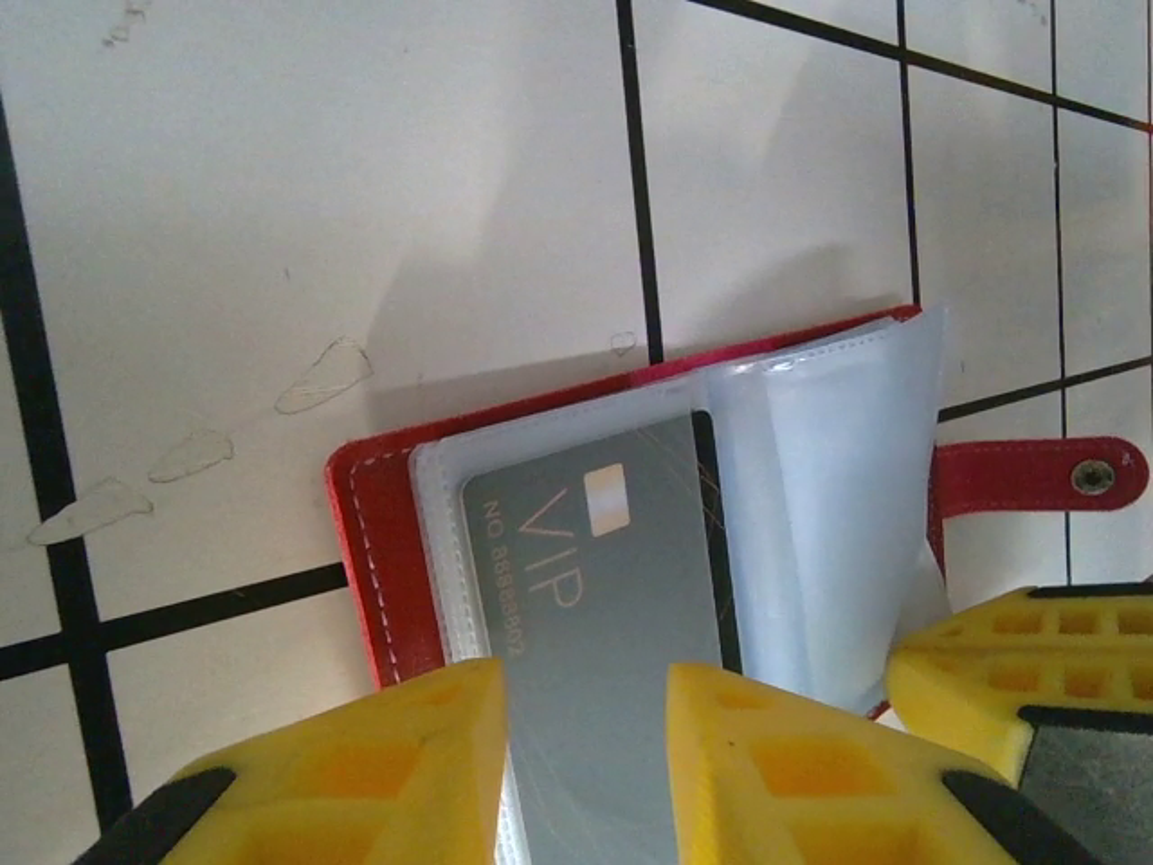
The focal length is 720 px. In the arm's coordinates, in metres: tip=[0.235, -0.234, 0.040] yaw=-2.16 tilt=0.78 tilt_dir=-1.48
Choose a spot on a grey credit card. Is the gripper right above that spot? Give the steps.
Grey credit card: at (599, 536)
Going straight down, the gripper lands at: (500, 656)
Offset right in the image ≈ 0.019 m
Offset up in the image ≈ 0.018 m
Image right, in the arm's axes = (cos(yaw), sin(yaw)) = (cos(-2.16), sin(-2.16)) = (-0.556, -0.831)
Image up, in the arm's axes = (-sin(yaw), cos(yaw)) = (0.831, -0.556)
Move = offset right × image right + offset up × image up = 0.019 × (-0.556, -0.831) + 0.018 × (0.831, -0.556) = (0.004, -0.026) m
Target = tip + move = (0.235, -0.234) + (0.004, -0.026) = (0.239, -0.260) m
Length of the move = √(0.004² + (-0.026)²) = 0.026 m
Lined up (within 0.02 m)? 0.026 ≥ 0.02, so no
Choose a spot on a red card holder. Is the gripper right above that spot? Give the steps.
Red card holder: at (986, 476)
Going straight down, the gripper lands at: (500, 656)
Offset right in the image ≈ 0.143 m
Offset up in the image ≈ 0.024 m
Image right, in the arm's axes = (cos(yaw), sin(yaw)) = (cos(-2.16), sin(-2.16)) = (-0.556, -0.831)
Image up, in the arm's axes = (-sin(yaw), cos(yaw)) = (0.831, -0.556)
Move = offset right × image right + offset up × image up = 0.143 × (-0.556, -0.831) + 0.024 × (0.831, -0.556) = (-0.060, -0.132) m
Target = tip + move = (0.235, -0.234) + (-0.060, -0.132) = (0.175, -0.366) m
Length of the move = √((-0.060)² + (-0.132)²) = 0.145 m
Lined up (within 0.02 m)? 0.145 ≥ 0.02, so no
